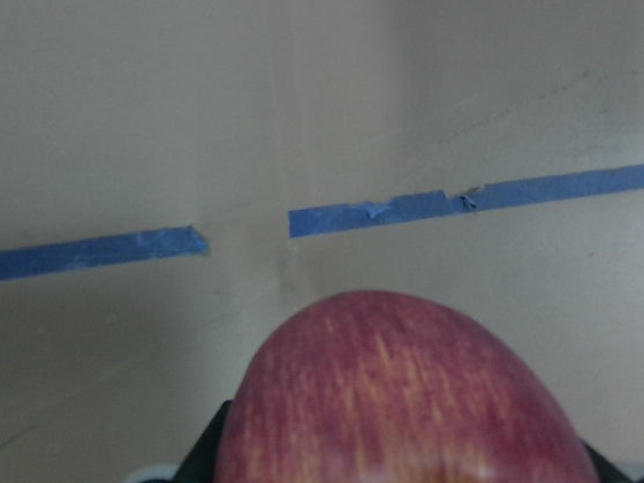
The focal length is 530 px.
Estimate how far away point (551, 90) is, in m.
0.201
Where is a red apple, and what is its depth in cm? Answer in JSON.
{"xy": [380, 393], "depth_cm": 11.5}
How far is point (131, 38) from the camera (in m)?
0.172
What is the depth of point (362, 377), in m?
0.119
